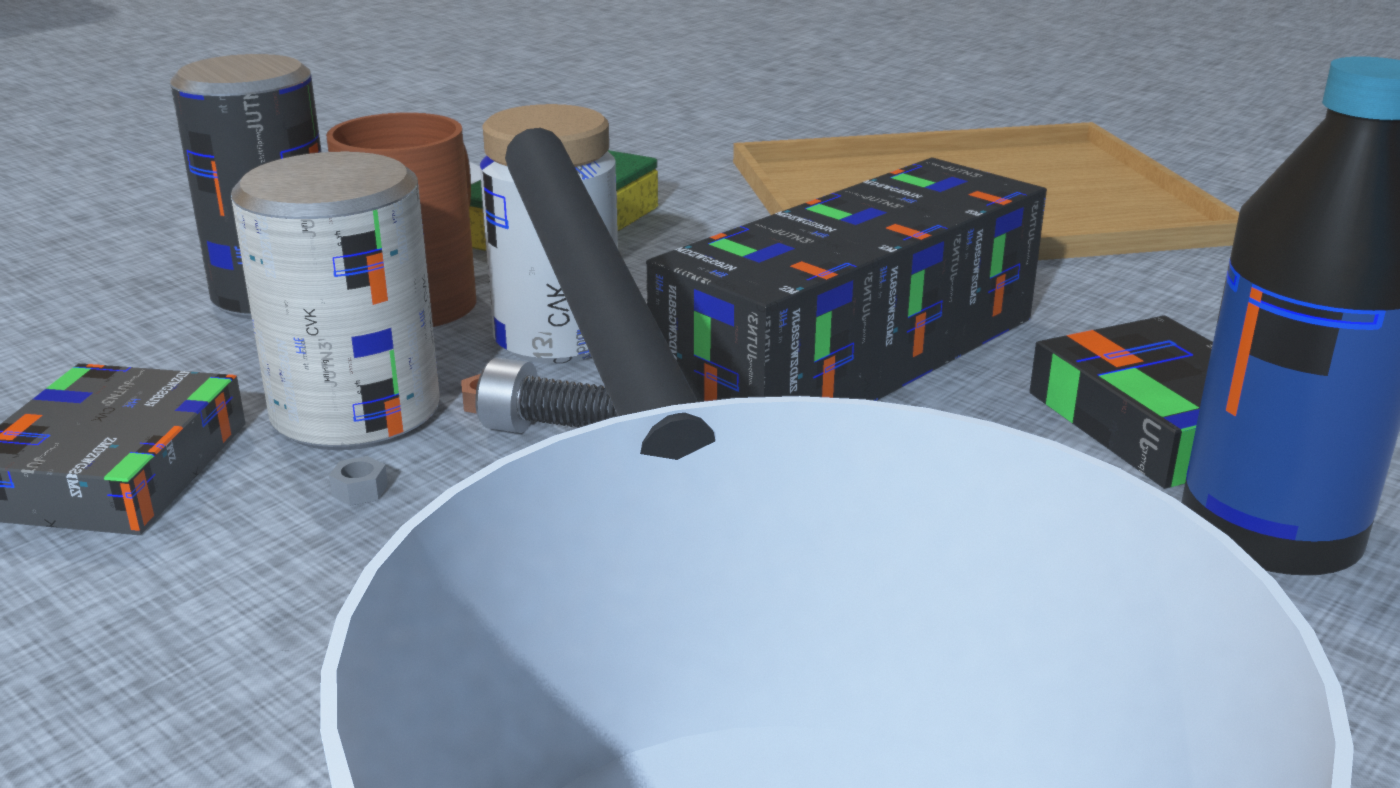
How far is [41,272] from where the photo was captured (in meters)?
0.737

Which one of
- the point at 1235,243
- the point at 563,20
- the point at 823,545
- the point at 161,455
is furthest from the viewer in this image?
the point at 563,20

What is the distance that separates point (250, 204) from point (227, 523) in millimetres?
124

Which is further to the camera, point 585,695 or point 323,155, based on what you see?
point 323,155

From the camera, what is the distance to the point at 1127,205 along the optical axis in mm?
828

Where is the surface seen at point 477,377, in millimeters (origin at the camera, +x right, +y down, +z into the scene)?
(-101, -7, 601)

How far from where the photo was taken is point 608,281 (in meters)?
0.402

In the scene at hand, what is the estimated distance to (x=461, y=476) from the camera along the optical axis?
545mm

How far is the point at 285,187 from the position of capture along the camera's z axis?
529 millimetres

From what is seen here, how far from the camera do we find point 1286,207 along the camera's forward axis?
442mm

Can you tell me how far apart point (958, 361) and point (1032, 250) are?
0.234ft

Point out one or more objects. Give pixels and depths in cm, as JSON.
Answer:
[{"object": "bottle", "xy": [1310, 342], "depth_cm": 44.5}, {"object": "can", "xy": [338, 297], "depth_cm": 52.7}]

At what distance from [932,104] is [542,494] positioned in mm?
780

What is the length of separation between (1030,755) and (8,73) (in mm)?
1080

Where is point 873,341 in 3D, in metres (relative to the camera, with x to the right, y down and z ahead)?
(0.076, -0.023, 0.584)

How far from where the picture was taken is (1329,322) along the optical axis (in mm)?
439

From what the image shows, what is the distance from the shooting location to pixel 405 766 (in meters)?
0.311

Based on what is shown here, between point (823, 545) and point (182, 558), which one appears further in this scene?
point (182, 558)
